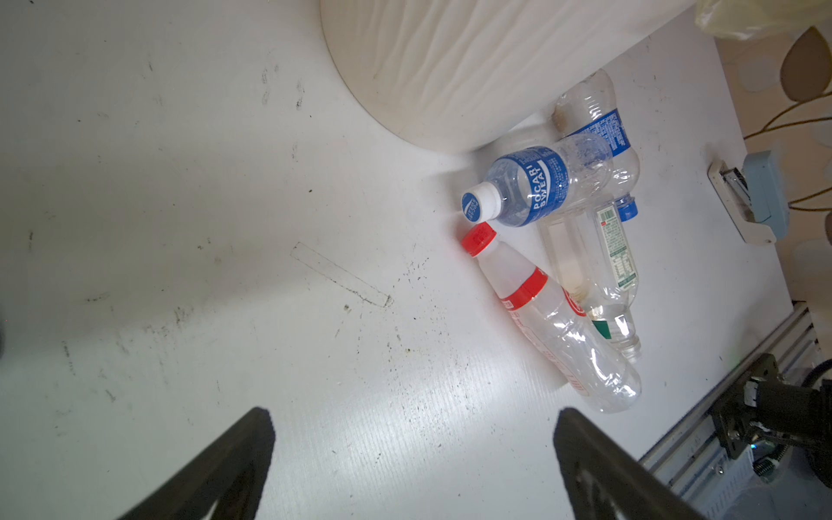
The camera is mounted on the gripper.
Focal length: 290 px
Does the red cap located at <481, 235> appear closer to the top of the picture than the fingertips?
Yes.

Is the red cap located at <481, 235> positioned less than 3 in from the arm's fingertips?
No.

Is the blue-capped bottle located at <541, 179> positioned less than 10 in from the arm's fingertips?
Yes.

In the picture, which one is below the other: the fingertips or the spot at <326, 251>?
The fingertips.

